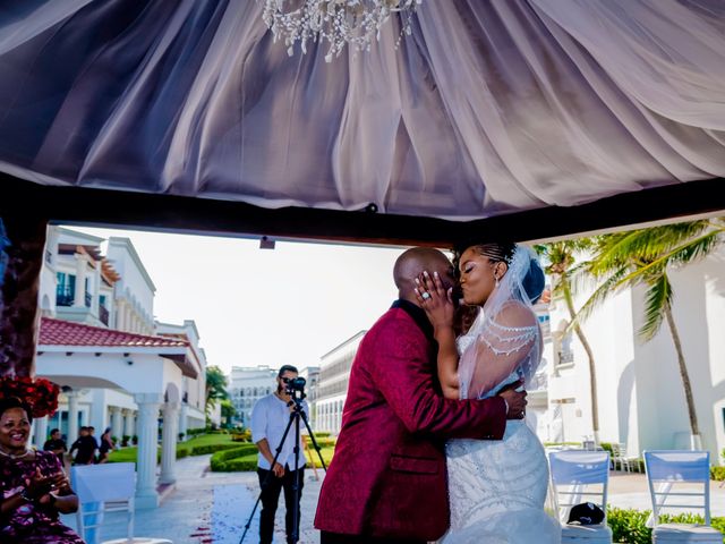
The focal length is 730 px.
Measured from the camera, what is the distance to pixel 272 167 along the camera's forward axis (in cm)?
448

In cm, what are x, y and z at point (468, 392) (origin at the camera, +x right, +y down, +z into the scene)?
(37, 43, 259)

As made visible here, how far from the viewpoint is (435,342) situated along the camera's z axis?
272 cm

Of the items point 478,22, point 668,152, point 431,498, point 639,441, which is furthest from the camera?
point 639,441

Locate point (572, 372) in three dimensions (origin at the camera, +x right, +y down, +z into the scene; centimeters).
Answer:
(765, 365, 2670)

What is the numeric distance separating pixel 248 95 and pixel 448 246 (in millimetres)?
1918

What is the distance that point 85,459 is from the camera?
12578 millimetres

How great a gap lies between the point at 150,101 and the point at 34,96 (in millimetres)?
559

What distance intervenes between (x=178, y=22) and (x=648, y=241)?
11.4m

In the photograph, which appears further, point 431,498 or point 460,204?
point 460,204

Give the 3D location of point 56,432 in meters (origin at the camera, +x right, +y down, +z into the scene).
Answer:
(-6.67, 3.49, 15.96)

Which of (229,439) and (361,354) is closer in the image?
(361,354)

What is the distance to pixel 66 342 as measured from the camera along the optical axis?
43.8 feet

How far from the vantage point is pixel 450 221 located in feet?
16.8

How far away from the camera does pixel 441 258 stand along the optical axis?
9.16 ft

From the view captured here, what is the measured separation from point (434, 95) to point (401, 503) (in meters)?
2.35

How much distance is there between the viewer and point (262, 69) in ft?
12.3

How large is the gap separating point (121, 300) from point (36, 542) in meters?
41.7

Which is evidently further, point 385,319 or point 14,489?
point 14,489

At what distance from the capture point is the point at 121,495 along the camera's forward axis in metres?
5.32

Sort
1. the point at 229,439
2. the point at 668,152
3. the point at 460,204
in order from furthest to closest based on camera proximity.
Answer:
1. the point at 229,439
2. the point at 460,204
3. the point at 668,152

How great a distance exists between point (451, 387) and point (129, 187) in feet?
8.96

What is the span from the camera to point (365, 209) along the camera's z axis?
4926mm
